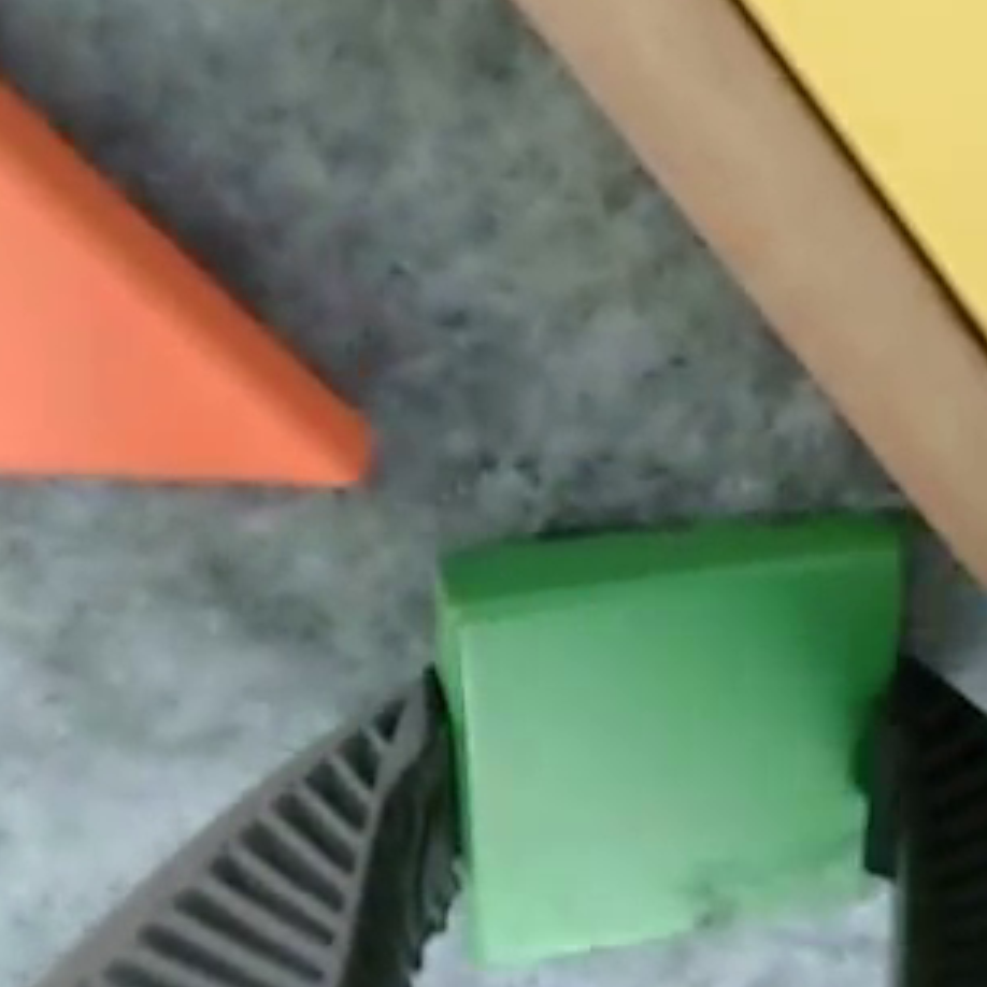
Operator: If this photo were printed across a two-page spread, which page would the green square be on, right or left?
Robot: right
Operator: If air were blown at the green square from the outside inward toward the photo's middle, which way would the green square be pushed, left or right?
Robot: left
